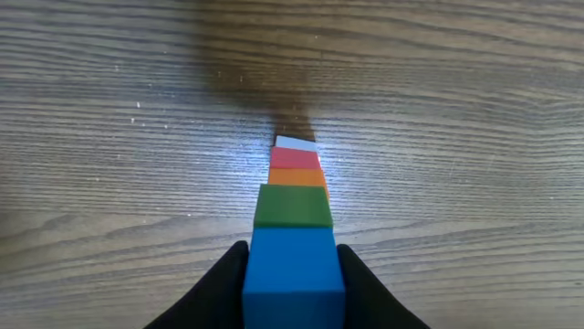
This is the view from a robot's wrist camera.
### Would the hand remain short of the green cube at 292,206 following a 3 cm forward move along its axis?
No.

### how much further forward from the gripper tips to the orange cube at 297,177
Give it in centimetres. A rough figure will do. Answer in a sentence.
The fingertips would draw level with the orange cube at 297,177 after a forward move of 4 cm.

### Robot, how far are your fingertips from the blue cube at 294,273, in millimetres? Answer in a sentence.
Measured from the fingertips, the blue cube at 294,273 is 19 mm away.

